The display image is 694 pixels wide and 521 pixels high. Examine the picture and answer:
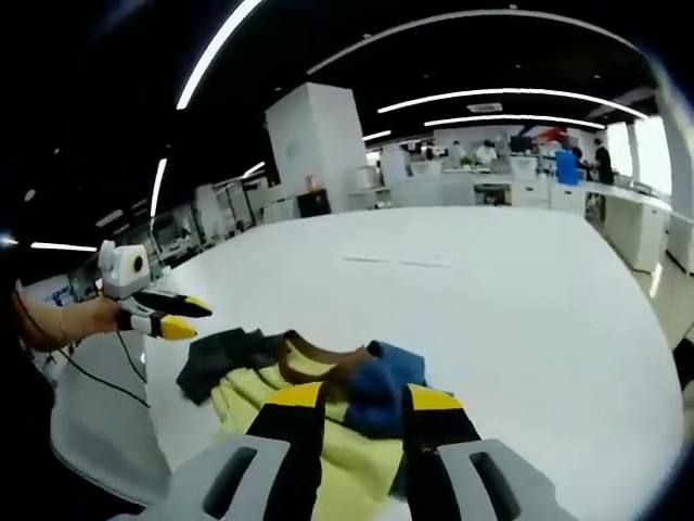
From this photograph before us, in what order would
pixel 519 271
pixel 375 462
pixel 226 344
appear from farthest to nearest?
pixel 519 271, pixel 226 344, pixel 375 462

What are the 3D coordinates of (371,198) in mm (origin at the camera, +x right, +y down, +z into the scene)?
(159, -1053, 2870)

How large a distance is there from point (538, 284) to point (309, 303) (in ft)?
1.329

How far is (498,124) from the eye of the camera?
3.778 meters

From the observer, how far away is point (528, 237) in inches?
18.48

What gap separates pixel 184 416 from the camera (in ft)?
0.694

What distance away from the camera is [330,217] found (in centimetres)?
128.0

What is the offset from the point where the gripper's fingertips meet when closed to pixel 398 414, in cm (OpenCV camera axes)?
(2.0, 5.4, 3.4)

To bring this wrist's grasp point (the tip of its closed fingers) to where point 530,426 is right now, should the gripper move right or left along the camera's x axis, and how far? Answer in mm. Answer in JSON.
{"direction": "right", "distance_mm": 140}

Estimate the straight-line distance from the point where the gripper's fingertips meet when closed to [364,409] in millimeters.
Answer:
75

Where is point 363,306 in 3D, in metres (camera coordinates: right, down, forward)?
(0.007, 0.045, 0.368)

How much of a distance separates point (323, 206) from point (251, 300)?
254.9 cm

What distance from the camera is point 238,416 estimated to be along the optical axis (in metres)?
0.200

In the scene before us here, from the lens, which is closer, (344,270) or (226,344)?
(226,344)

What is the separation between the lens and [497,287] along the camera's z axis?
322 millimetres

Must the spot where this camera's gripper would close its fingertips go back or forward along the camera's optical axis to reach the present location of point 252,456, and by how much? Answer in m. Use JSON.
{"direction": "back", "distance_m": 0.078}

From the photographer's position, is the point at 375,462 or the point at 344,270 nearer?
the point at 375,462

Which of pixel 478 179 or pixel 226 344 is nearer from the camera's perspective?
pixel 226 344

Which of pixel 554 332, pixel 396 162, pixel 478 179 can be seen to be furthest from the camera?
pixel 396 162

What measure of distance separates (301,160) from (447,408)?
3.486 m

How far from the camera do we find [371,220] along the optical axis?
0.948 metres

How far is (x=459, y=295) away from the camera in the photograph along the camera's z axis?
1.084ft

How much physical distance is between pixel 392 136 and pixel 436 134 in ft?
3.693

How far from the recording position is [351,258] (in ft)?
1.926

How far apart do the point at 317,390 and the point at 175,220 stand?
19.021ft

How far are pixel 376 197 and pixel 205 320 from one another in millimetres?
2720

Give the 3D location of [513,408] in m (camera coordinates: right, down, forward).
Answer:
(0.142, 0.120, 0.152)
